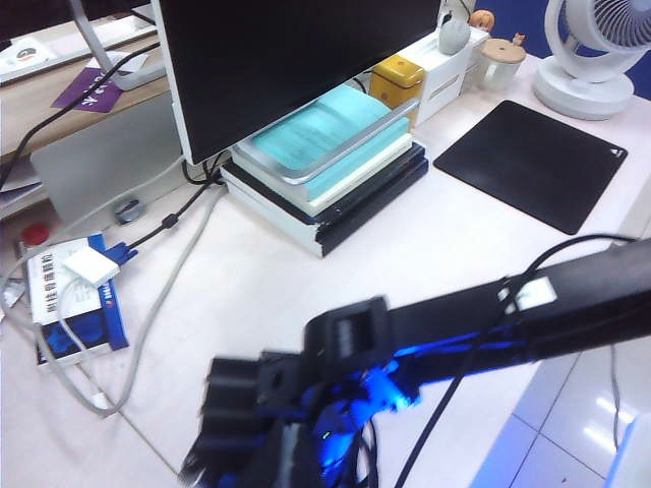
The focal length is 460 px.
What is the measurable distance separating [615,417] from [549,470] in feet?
1.000

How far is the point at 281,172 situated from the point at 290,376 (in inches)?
15.50

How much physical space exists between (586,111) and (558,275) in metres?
0.878

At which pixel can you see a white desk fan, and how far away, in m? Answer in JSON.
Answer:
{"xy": [595, 46], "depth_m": 0.833}

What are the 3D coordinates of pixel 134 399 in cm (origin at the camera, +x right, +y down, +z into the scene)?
(-22.8, 17.6, 53.1)

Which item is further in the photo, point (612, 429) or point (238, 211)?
point (612, 429)

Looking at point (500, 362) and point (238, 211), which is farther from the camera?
point (238, 211)

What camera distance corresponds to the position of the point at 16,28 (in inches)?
24.02

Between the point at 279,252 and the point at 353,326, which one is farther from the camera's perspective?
the point at 279,252

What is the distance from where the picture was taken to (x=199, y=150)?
0.528 meters

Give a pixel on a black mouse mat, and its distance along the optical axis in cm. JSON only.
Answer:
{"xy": [534, 157], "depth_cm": 88.8}

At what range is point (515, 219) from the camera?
776 mm

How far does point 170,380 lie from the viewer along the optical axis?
1.799 feet

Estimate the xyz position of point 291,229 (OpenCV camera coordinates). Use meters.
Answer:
(-0.065, -0.024, 0.698)

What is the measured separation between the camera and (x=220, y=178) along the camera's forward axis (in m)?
0.771

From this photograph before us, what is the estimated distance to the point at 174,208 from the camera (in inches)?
28.94

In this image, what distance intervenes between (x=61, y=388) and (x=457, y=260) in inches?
21.56

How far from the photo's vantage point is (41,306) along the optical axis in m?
0.575

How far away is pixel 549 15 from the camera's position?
0.898m

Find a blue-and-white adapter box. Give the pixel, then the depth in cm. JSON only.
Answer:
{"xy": [71, 299], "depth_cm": 58.5}
